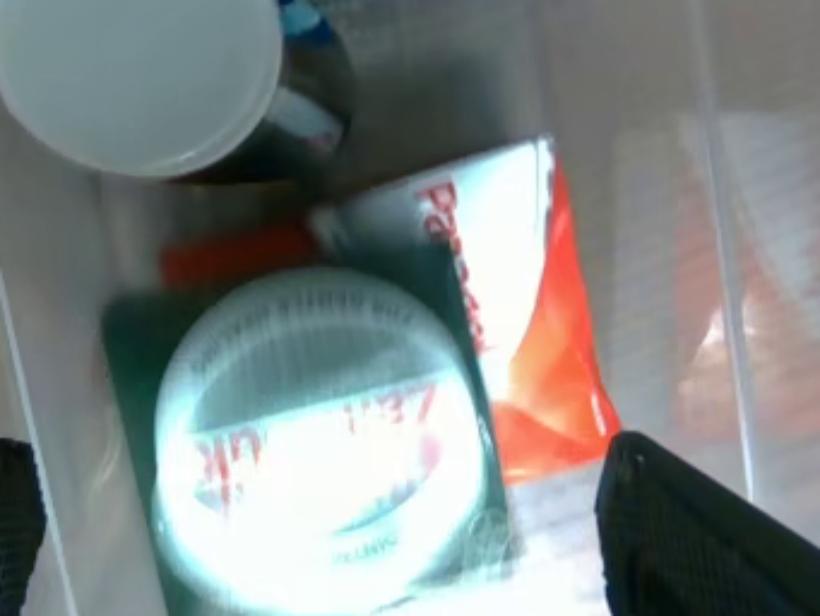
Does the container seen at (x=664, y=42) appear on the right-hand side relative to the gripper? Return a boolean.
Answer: True
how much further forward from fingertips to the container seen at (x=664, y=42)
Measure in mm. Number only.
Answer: 123
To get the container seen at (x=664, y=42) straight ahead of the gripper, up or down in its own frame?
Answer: up
